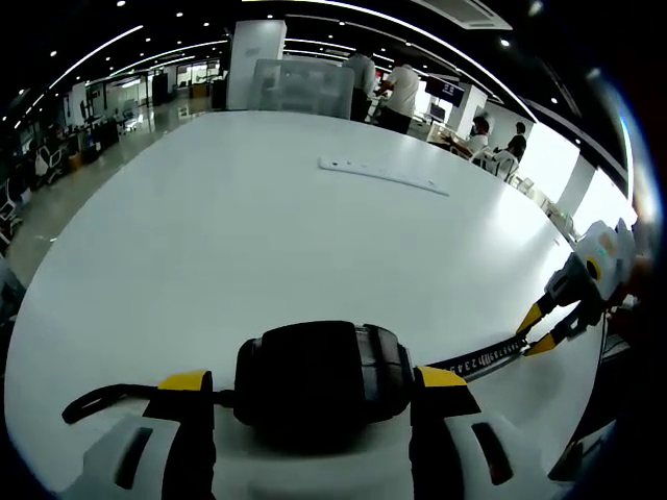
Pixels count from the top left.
### whats closer to the camera the point at column 179, row 343 or the round black tape measure case at column 321, row 345
a: the round black tape measure case at column 321, row 345 b: the point at column 179, row 343
a

### For this image, determine the depth of the point at column 161, row 220.
a: 20.7 centimetres b: 9.5 centimetres c: 98.6 centimetres d: 45.2 centimetres
a

### the camera and the point at column 278, row 83 less than 40 centimetres apart?
a: Yes b: No
b

